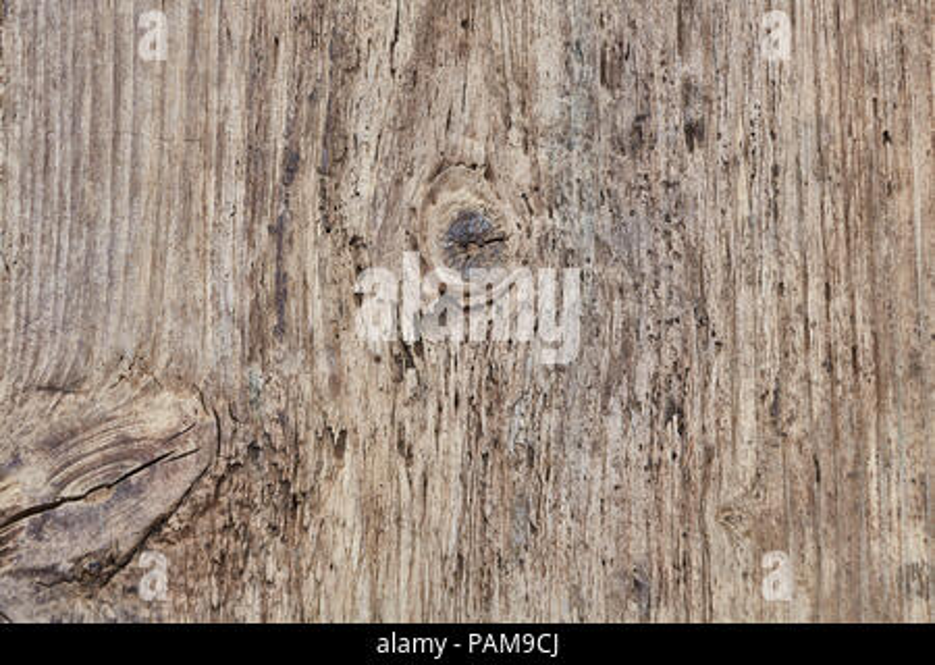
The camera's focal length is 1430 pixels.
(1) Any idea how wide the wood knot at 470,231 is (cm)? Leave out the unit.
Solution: 2.2
